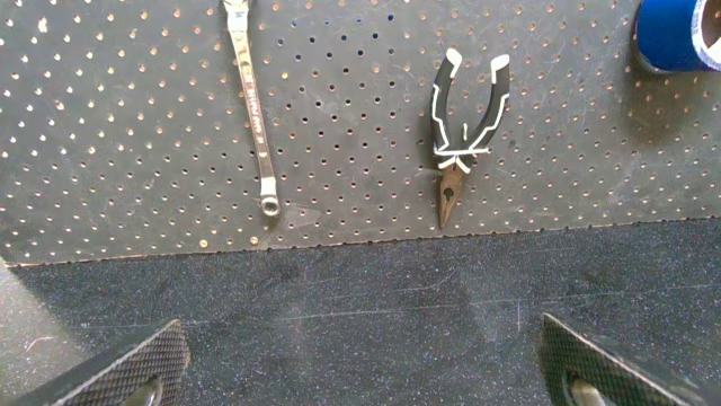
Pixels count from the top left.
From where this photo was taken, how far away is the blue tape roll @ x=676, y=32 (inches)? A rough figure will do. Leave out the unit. 11
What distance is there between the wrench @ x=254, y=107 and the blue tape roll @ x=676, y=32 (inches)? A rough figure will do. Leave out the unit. 13
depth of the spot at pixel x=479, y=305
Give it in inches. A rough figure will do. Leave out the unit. 12
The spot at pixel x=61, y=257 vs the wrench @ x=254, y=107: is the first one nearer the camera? No.
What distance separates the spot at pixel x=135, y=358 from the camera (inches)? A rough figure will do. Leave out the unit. 3
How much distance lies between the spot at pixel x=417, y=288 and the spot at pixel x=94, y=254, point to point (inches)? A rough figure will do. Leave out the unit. 13
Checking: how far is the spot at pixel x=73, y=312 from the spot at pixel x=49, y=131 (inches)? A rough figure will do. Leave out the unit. 6
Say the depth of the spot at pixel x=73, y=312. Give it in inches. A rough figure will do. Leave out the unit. 12
